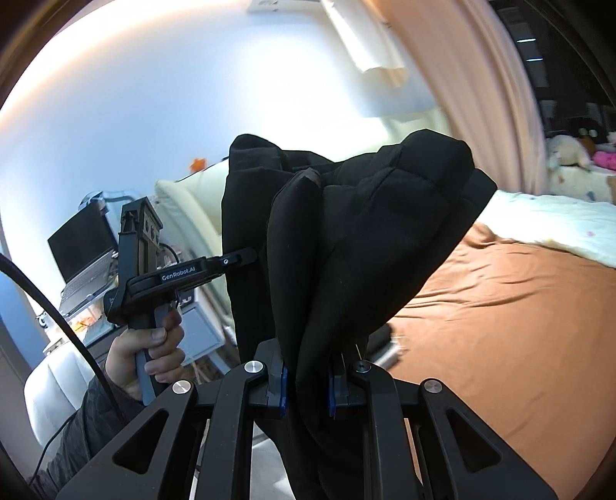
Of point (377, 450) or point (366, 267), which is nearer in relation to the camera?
point (377, 450)

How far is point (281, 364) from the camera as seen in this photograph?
0.089m

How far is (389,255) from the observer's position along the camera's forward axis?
0.086 metres

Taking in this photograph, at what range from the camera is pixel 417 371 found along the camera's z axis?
0.415m

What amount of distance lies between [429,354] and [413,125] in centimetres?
147.5

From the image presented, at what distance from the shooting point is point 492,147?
36.97 inches

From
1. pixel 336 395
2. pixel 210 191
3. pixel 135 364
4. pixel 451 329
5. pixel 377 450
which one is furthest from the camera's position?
pixel 210 191

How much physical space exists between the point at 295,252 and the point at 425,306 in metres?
0.603

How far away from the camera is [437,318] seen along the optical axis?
0.525 metres

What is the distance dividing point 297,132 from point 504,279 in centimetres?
102.9

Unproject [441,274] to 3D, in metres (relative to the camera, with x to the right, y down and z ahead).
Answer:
(0.444, 0.047, 0.673)

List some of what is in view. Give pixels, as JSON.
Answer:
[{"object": "white blanket", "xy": [558, 227]}, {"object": "laptop", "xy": [82, 250]}]

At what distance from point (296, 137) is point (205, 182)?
472 millimetres

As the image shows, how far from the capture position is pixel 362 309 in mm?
90

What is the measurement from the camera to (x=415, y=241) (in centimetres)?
8.5

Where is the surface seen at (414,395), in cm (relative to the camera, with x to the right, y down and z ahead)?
(4.0, 4.9, 6.9)

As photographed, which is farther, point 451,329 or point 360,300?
point 451,329

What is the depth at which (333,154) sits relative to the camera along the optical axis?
1107 mm
